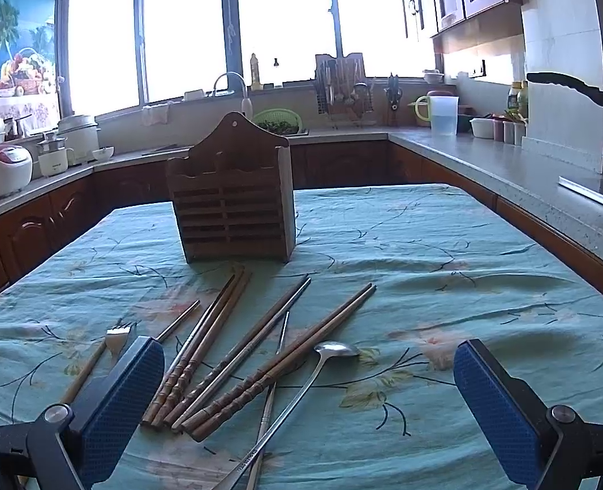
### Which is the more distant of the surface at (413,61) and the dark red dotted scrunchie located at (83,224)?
not visible

